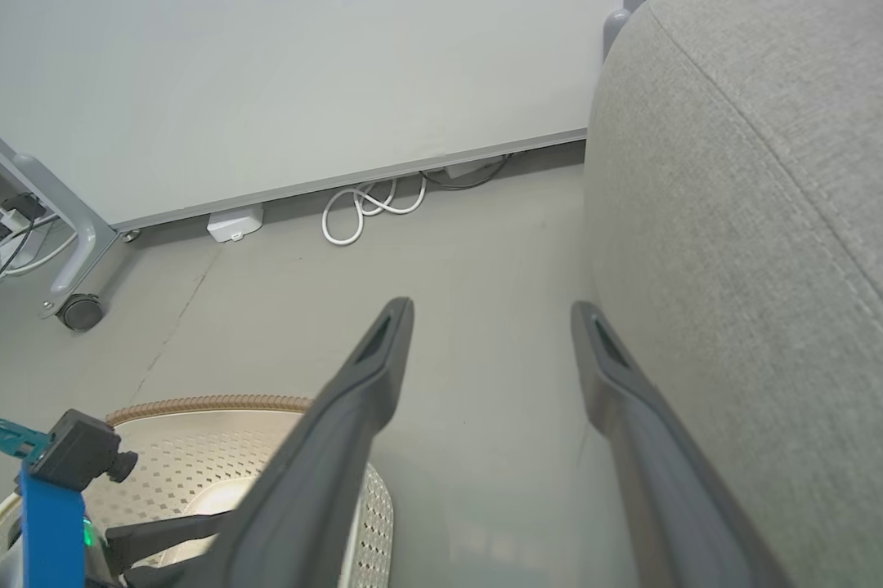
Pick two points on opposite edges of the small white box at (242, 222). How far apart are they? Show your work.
Real size ≈ 10.1 cm
Edges: (208, 230), (262, 218)
Size in the image = √((262 − 208)² + (230 − 218)²) = 55 px
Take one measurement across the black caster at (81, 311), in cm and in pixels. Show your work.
Real size ≈ 6.5 cm
Edges: (67, 326), (96, 297)
Size in the image = √((96 − 67)² + (326 − 297)²) = 41 px
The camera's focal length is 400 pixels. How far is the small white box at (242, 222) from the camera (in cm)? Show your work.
Distance from the camera = focal length × real size ÷ size in the image = 400 × 10.1 ÷ 55 = 73.5 cm
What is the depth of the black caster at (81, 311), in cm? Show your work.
Distance from the camera = focal length × real size ÷ size in the image = 400 × 6.5 ÷ 41 = 63.4 cm
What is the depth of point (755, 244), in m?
0.14
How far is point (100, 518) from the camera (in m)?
0.34
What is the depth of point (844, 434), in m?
0.10
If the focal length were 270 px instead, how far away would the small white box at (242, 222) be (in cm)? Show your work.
Distance from the camera = focal length × real size ÷ size in the image = 270 × 10.1 ÷ 55 = 49.6 cm
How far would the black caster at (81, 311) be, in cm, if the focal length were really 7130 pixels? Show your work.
Distance from the camera = focal length × real size ÷ size in the image = 7130 × 6.5 ÷ 41 = 1130.4 cm
